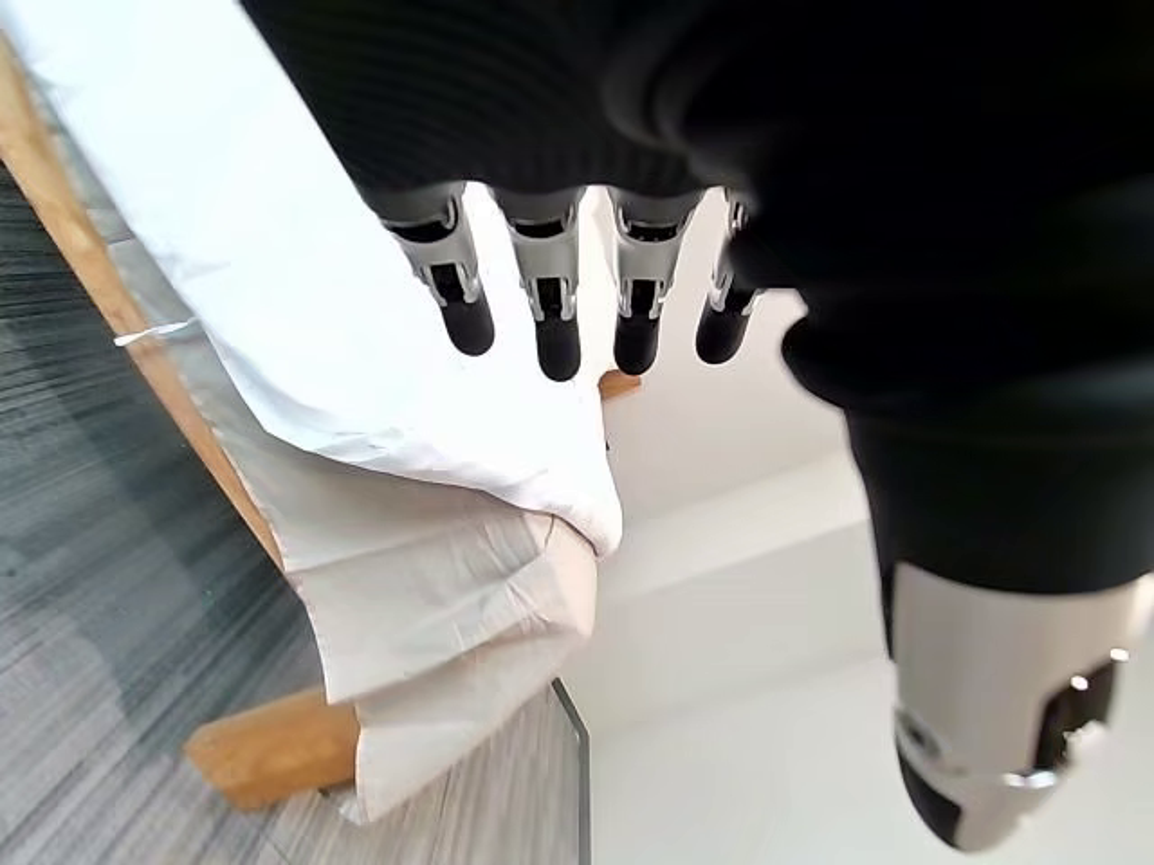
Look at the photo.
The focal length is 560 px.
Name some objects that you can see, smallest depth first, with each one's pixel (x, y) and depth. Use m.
white blanket: [202, 145], 0.443 m
wooden bed frame: [262, 755], 0.696 m

